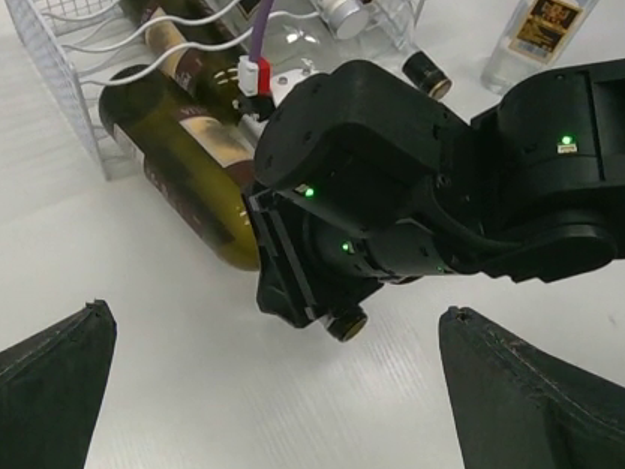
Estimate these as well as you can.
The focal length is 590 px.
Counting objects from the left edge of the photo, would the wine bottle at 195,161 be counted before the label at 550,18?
Yes.
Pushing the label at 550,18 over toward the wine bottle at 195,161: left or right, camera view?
Left.
